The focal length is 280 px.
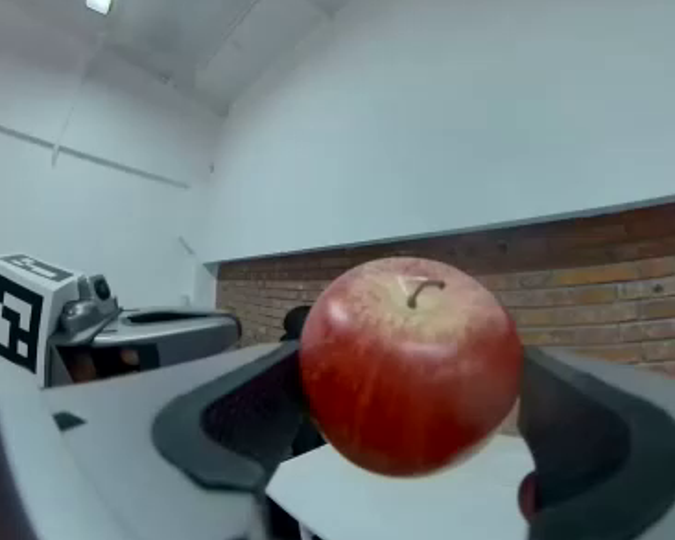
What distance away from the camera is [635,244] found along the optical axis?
0.48 m

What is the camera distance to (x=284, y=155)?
1.61 meters

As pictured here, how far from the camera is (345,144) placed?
1194 mm

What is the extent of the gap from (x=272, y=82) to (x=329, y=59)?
0.78 metres

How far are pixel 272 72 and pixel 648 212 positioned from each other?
2.58m

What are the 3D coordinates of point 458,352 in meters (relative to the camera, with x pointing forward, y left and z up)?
(0.067, -0.030, -0.022)

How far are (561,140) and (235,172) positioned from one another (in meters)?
2.24

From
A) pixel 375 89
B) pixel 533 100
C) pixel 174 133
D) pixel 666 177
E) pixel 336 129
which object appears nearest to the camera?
pixel 666 177

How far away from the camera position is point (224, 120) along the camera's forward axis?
2741mm

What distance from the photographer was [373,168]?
1053 millimetres

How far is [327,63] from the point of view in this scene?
4.606 feet

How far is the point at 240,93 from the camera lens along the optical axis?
2.47 meters

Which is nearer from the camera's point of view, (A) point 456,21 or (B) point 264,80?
(A) point 456,21

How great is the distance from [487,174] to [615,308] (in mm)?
548

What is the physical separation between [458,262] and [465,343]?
3.059ft

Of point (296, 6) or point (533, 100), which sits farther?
point (296, 6)

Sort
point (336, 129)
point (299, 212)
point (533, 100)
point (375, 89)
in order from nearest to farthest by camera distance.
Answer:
point (533, 100) → point (375, 89) → point (336, 129) → point (299, 212)

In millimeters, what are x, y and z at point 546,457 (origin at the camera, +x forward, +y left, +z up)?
(62, -56, -59)

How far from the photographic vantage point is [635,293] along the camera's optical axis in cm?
48.7

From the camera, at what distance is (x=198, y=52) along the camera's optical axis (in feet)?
6.67

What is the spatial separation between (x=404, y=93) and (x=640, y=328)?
116.7 centimetres

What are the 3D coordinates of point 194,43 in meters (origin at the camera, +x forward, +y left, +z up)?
(1.929, 1.379, 1.850)

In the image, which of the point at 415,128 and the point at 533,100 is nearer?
the point at 533,100
